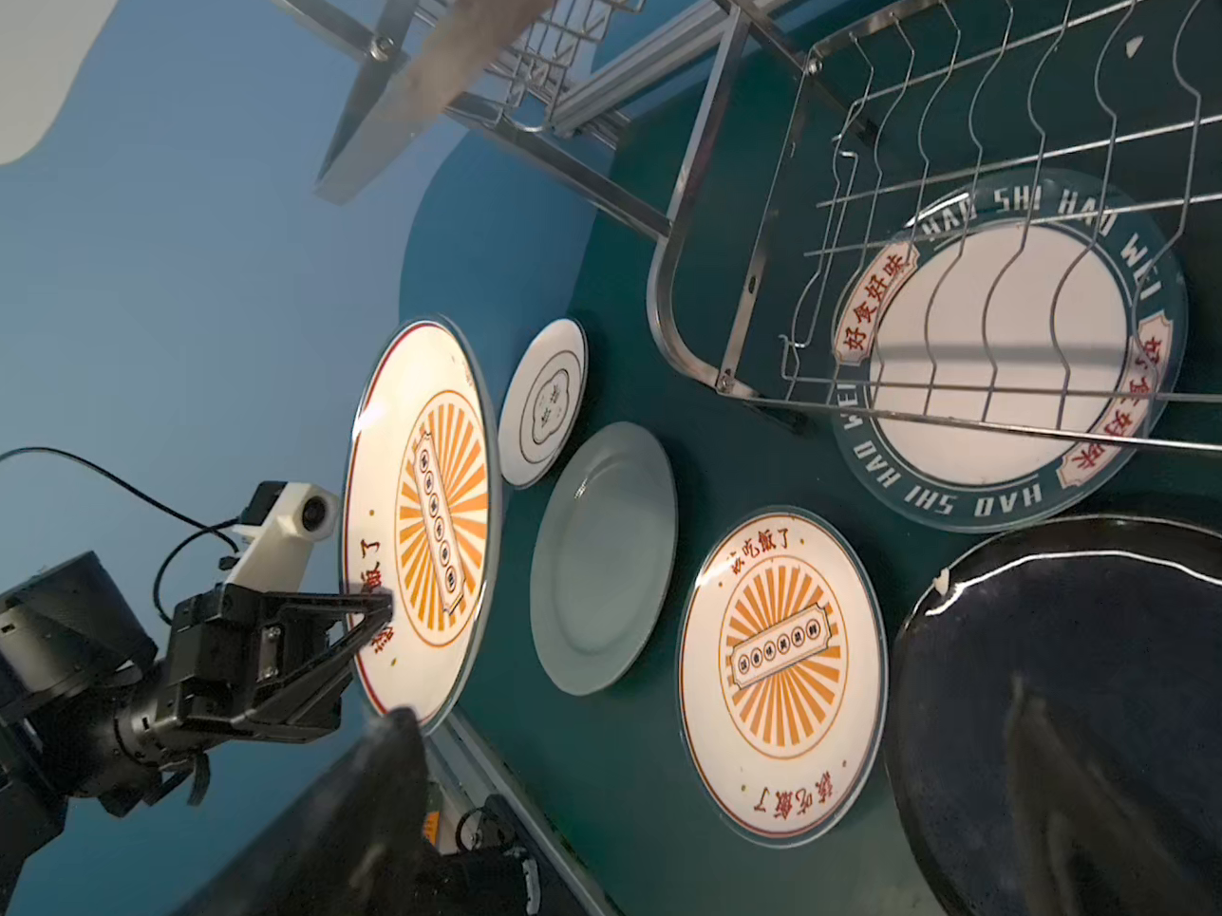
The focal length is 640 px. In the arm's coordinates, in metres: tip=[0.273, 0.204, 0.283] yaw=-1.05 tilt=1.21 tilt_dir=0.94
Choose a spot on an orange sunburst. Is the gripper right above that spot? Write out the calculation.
Orange sunburst: at (781, 621)
Where the gripper would land: (1191, 769)
Error right in the image ≈ -0.203 m
Error up in the image ≈ 0.085 m
Image right, in the arm's axes = (cos(yaw), sin(yaw)) = (cos(-1.05), sin(-1.05)) = (0.498, -0.867)
Image up, in the arm's axes = (-sin(yaw), cos(yaw)) = (0.867, 0.498)
Move = error right · image right + error up · image up = -0.203 · (0.498, -0.867) + 0.085 · (0.867, 0.498) = (-0.027, 0.218) m
Target = tip + move = (0.273, 0.204) + (-0.027, 0.218) = (0.246, 0.422) m
Distance to move = √((-0.027)² + 0.218²) = 0.220 m
Lined up (within 0.02 m)? 0.220 ≥ 0.02, so no
